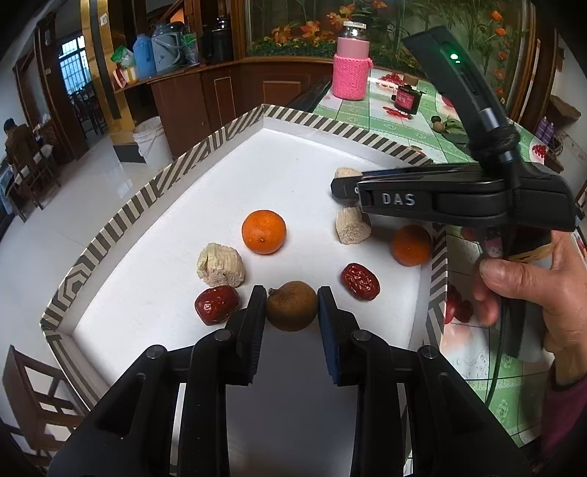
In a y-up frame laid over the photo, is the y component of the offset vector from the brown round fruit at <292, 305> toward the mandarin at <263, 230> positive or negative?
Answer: Positive
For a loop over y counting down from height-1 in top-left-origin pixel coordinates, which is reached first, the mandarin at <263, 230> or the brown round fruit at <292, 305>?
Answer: The brown round fruit
